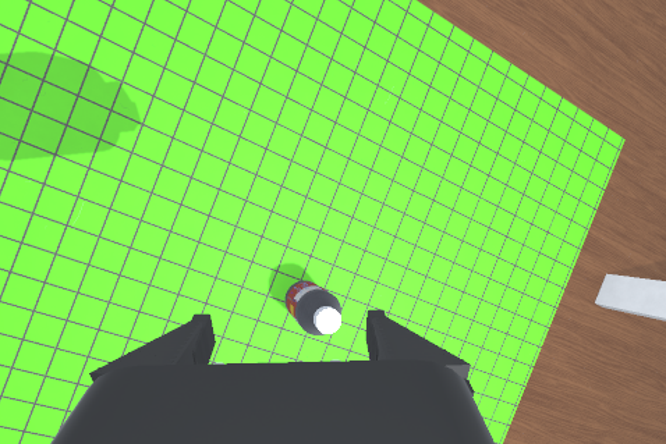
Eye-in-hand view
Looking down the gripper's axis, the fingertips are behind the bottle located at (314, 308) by 0.234 m.
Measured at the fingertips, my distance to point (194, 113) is 0.419 m.
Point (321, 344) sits 0.414 m from the gripper's fingertips.
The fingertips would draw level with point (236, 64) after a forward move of 0.430 m.
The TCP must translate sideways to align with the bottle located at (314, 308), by 0.012 m right.
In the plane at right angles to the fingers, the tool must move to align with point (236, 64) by 0.089 m left and 0.096 m up.
